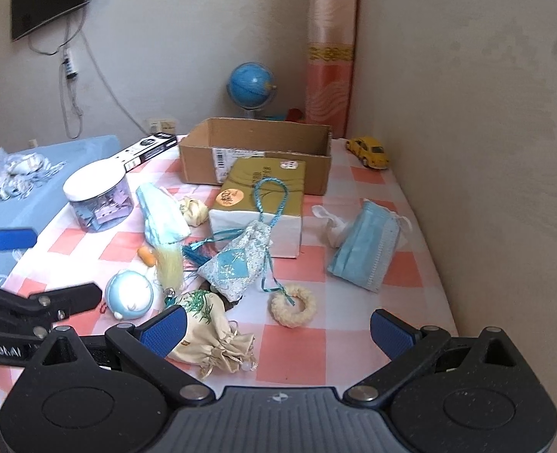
* **lens-to-point at (107, 99) distance (cm):** 130.0
* **lens-to-point at (461, 88) distance (cm):** 25.8
* **lens-to-point at (303, 366) distance (cm):** 21.3
* **lens-to-point at (503, 189) distance (cm):** 19.9
* **lens-to-point at (223, 343) distance (cm):** 19.9
